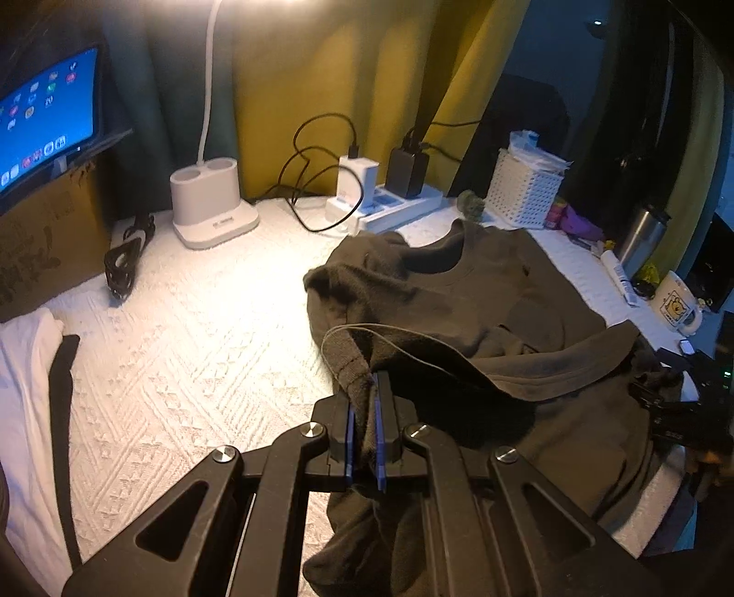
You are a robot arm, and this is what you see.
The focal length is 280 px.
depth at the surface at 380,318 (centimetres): 22
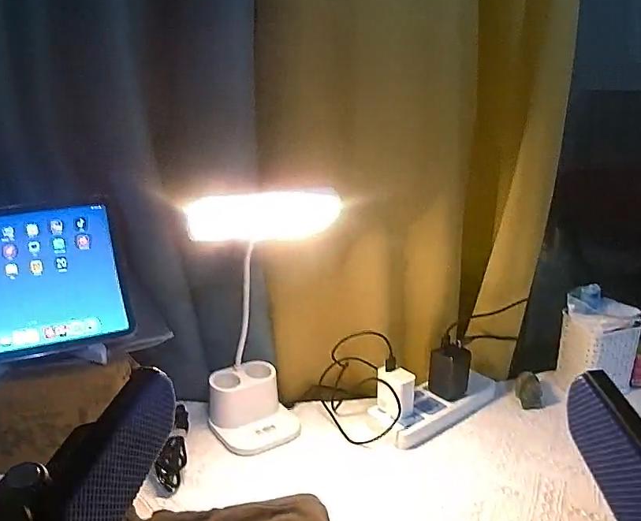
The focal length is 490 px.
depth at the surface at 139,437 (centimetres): 9
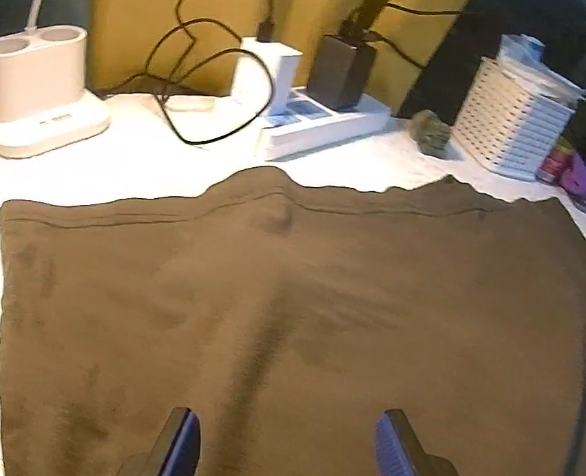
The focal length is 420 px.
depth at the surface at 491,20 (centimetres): 41
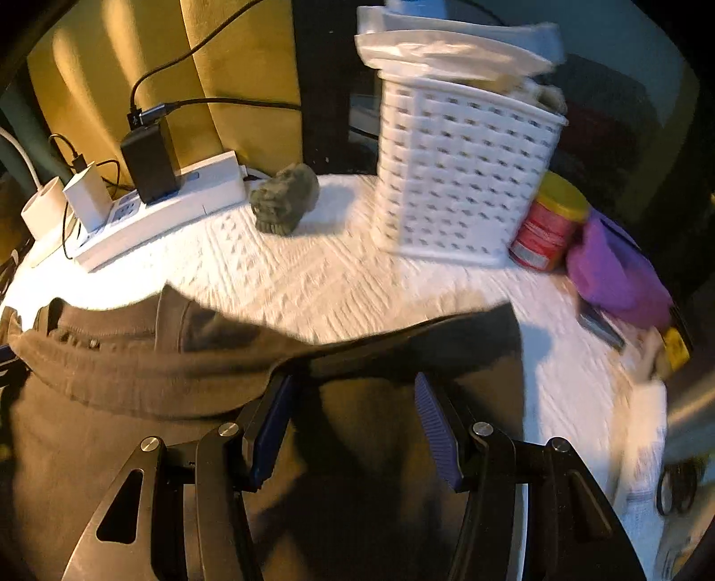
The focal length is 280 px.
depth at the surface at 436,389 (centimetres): 10
